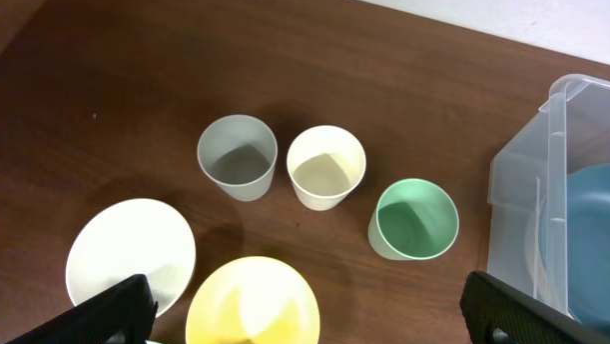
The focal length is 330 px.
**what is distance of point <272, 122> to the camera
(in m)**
0.428

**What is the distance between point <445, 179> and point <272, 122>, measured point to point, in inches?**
9.2

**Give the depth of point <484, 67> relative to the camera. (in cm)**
47.7

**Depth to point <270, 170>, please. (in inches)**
12.3

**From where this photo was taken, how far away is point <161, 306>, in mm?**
328

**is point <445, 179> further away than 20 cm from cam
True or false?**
true

